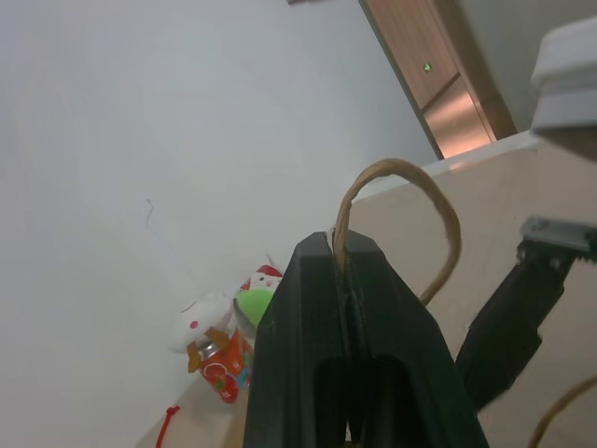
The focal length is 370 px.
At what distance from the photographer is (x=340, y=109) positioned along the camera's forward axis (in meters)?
0.915

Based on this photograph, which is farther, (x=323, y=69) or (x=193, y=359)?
(x=323, y=69)

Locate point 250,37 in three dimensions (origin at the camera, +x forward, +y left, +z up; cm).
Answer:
(81.5, 10.8, 42.0)

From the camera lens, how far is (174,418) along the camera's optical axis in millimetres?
495

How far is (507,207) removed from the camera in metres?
0.471

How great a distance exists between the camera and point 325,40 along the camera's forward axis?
919 mm

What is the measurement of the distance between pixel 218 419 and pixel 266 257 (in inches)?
12.63

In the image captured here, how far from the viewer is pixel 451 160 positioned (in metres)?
0.787

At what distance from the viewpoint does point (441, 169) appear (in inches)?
30.17

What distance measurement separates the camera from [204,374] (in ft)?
1.324

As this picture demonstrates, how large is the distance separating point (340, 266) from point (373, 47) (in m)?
1.128

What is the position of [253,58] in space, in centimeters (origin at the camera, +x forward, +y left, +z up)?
(81.0, 10.0, 37.1)

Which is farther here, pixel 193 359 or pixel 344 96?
pixel 344 96

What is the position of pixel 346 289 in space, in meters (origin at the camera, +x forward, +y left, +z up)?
(0.070, -0.009, -0.012)

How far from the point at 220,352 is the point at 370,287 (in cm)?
37.7

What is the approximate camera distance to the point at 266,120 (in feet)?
2.626

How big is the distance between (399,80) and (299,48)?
0.387 meters

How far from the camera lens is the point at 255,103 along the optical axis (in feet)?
2.610

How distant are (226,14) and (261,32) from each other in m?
0.084

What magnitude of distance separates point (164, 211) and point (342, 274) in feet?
1.888
